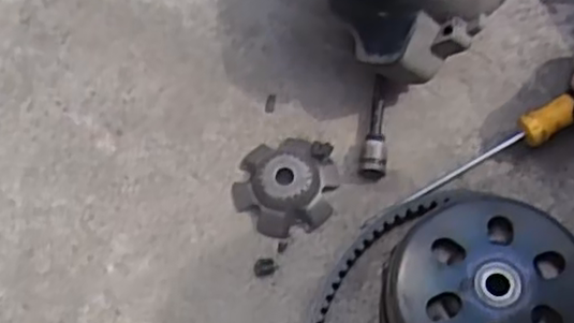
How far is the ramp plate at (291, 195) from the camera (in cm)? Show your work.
Edge pixels: (232, 185), (339, 185)
Physical span ≈ 8.5 cm
Span in pixels = 339 - 232 = 107 px
Focal length ≈ 750 px
Distance = focal length × physical span / span in pixels = 750 × 8.5 / 107 = 59.6 cm
